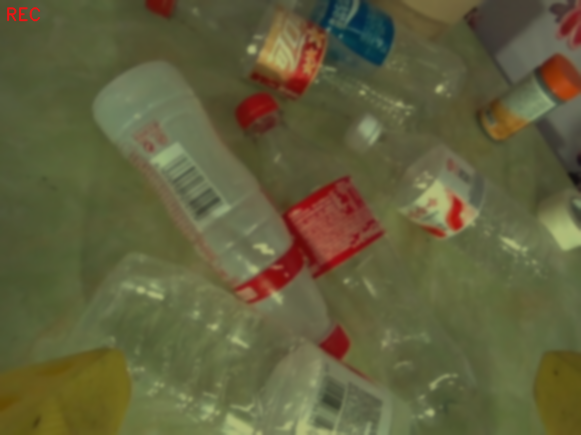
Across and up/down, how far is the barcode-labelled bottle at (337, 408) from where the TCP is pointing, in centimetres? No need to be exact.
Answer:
Jog 0 centimetres to the right and 11 centimetres down.
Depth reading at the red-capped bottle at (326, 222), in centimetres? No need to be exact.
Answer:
Estimated at 26 centimetres.
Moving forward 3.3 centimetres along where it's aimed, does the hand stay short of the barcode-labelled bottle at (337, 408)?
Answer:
yes
